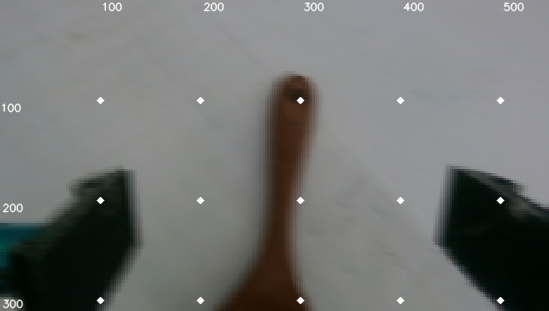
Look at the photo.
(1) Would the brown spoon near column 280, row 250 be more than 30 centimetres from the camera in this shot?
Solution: No.
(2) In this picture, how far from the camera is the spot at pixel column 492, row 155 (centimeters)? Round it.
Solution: About 20 centimetres.
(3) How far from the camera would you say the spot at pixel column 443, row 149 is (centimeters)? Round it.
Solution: About 20 centimetres.
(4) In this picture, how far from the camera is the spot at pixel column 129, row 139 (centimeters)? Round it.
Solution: About 19 centimetres.
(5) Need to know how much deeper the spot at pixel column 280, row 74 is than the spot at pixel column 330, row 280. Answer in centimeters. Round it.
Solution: About 5 centimetres.
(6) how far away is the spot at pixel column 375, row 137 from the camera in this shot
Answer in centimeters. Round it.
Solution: About 20 centimetres.
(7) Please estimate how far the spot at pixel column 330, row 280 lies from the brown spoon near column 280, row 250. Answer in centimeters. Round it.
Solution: About 3 centimetres.
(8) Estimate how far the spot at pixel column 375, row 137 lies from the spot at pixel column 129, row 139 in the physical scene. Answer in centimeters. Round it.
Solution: About 14 centimetres.
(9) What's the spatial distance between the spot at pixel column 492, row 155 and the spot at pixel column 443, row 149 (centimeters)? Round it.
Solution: About 3 centimetres.
